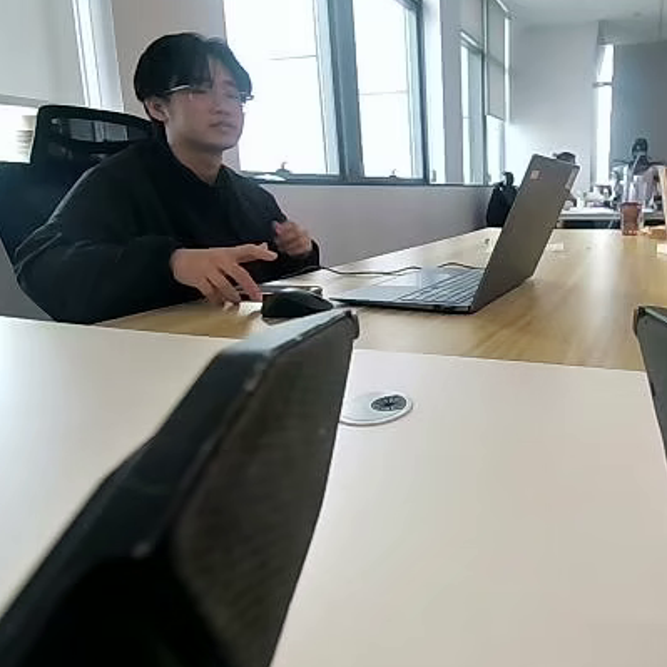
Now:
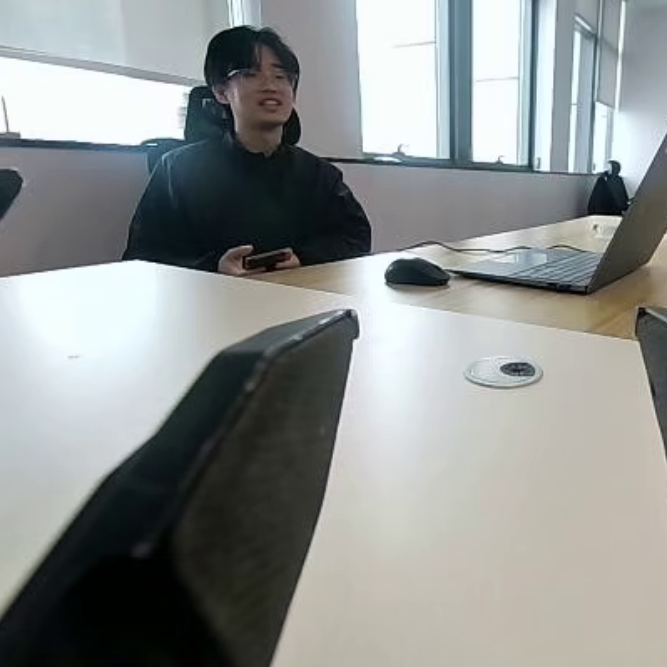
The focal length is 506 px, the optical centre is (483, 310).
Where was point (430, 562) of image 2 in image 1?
hidden
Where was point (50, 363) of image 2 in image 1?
out of view
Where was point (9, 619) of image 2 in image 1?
on the gripper
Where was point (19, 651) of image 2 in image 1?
on the gripper
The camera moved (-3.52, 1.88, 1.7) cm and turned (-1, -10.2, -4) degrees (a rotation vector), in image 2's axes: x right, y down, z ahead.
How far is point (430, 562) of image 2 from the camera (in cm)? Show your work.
Match in image 1: hidden, so can't triangulate
Estimated depth ≈ 19.8 cm
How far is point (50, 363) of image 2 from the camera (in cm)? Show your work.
Match in image 1: out of view, so can't triangulate
Estimated depth ≈ 40.7 cm
